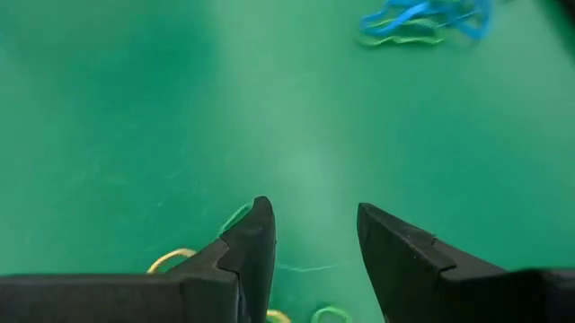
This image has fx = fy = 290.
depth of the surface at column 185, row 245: 8 in
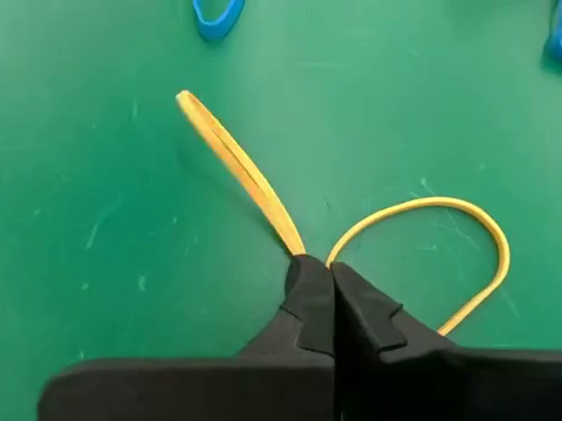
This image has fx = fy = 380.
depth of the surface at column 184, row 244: 4 in
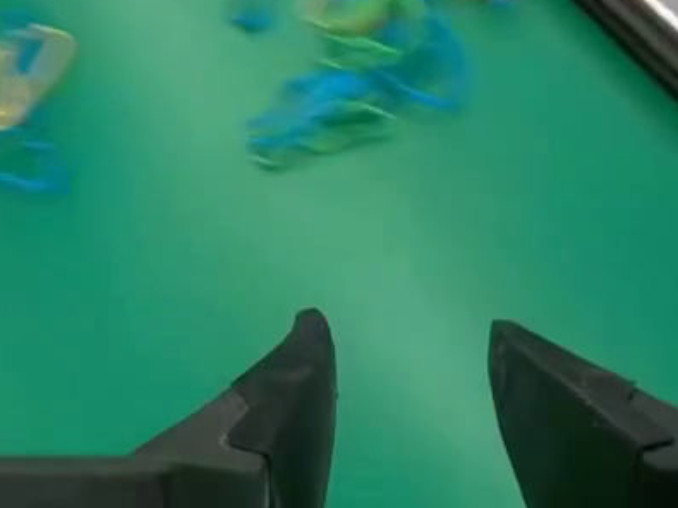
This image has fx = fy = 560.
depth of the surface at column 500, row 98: 12 in
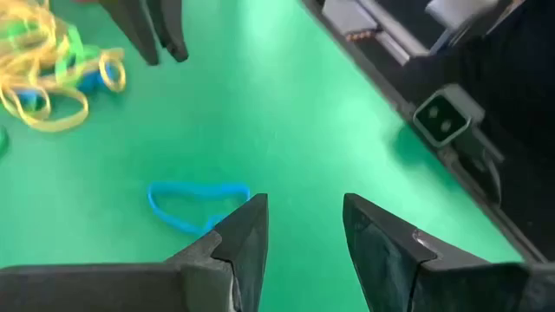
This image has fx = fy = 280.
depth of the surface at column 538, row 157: 23 in
